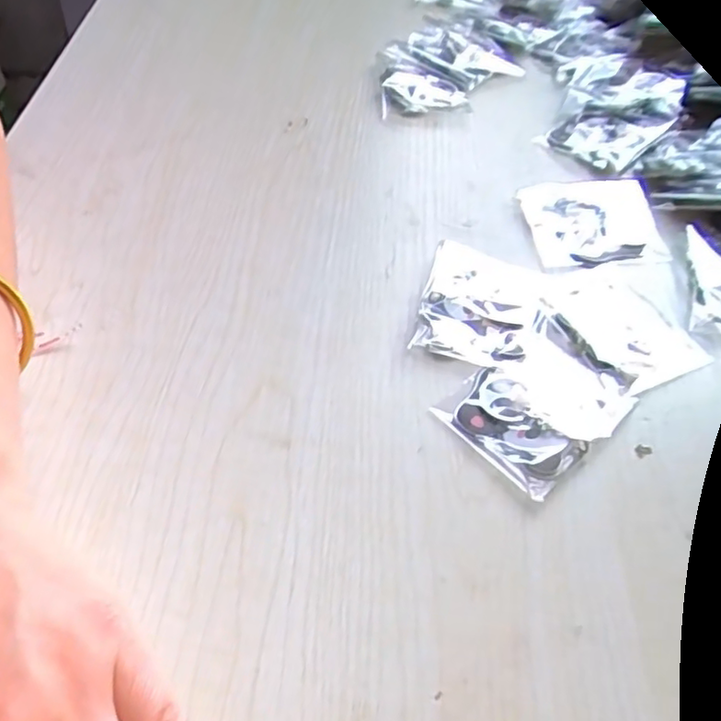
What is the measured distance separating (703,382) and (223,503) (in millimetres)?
214

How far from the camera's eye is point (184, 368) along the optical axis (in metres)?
0.27

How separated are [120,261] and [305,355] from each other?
10.8 cm

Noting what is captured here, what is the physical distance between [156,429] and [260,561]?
71 millimetres

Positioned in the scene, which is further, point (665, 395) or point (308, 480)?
point (665, 395)

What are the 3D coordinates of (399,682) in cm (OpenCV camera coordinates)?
(1.3, 10.4, 20.1)

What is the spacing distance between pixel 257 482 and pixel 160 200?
17.3 centimetres

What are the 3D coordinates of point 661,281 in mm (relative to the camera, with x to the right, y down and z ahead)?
(153, -40, 316)

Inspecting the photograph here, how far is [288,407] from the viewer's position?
0.26 metres

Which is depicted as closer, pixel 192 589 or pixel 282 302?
pixel 192 589

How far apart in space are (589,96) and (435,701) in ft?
1.17

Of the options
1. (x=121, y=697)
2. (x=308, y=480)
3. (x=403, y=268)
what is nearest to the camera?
(x=121, y=697)

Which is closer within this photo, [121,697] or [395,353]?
[121,697]

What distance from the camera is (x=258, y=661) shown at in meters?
0.20

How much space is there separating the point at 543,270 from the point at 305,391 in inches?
5.37

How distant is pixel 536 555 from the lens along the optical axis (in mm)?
227

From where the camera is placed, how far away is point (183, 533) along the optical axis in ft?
0.74

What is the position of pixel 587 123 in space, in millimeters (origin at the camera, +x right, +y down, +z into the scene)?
(139, -145, 380)

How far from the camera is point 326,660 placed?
0.20 metres

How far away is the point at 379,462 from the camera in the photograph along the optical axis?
0.25 metres

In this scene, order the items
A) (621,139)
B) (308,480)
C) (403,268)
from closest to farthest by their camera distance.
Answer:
(308,480) → (403,268) → (621,139)

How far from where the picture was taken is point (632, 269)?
0.32 metres

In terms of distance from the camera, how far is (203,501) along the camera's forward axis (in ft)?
0.77
